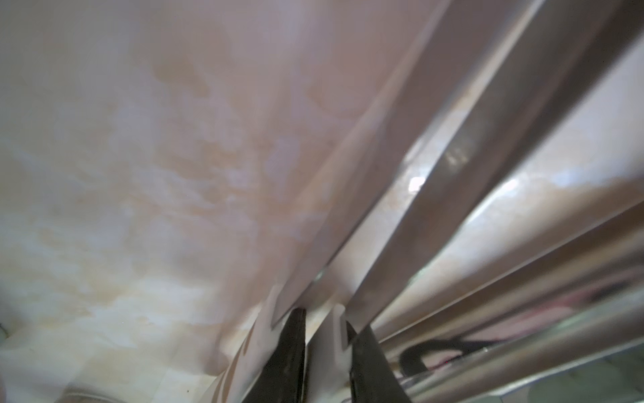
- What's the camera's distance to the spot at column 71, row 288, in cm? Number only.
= 9.5
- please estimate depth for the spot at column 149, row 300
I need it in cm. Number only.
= 9.7
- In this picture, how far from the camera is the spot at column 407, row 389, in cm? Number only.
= 11.9
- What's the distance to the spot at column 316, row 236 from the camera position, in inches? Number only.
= 2.8
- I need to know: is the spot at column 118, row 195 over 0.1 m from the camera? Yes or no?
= No
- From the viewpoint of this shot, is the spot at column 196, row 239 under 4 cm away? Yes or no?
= No
